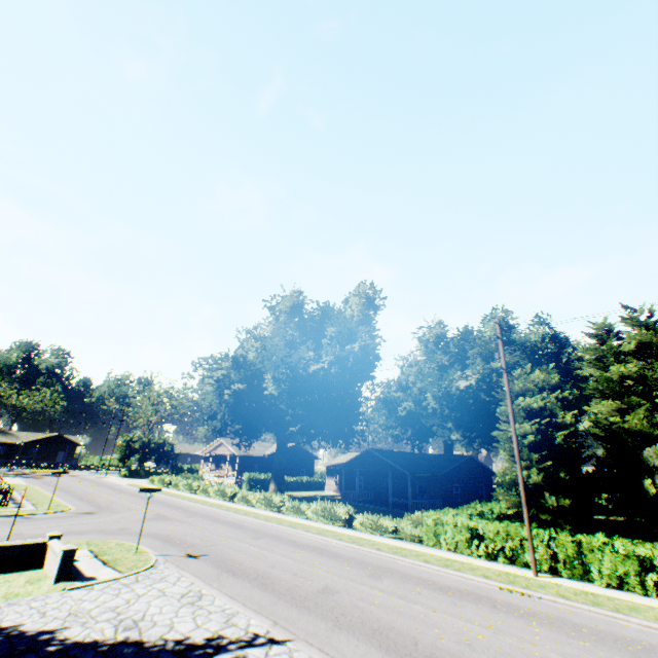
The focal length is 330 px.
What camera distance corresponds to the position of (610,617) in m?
10.6

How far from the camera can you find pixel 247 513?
83.4 ft

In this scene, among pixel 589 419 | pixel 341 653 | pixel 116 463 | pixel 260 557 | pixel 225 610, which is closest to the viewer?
pixel 341 653

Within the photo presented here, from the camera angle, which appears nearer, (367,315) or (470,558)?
(470,558)

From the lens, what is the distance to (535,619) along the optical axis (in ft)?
33.0

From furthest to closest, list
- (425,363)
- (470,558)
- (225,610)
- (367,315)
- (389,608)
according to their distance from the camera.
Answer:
(425,363), (367,315), (470,558), (389,608), (225,610)

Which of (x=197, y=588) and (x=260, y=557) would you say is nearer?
(x=197, y=588)

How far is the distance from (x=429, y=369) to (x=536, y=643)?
1772 inches

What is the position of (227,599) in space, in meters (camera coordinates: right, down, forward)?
(-3.10, 8.30, 10.08)

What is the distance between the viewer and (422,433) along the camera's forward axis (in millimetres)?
50781

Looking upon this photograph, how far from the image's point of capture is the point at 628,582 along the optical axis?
12781 millimetres

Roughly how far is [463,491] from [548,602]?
27.0m

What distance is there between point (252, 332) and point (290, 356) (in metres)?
8.05

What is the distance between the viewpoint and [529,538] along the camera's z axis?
14.5 m

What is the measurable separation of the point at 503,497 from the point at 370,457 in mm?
14221

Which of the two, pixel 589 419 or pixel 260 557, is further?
pixel 589 419

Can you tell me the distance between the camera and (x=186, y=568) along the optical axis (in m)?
12.7

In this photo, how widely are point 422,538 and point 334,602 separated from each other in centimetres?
1017

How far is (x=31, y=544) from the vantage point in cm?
1211

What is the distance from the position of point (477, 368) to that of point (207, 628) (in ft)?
142

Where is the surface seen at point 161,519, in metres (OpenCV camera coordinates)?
(-11.00, 12.55, 21.66)

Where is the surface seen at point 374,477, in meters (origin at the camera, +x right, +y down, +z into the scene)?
(5.81, 18.85, 41.75)

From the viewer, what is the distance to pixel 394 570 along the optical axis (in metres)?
14.0
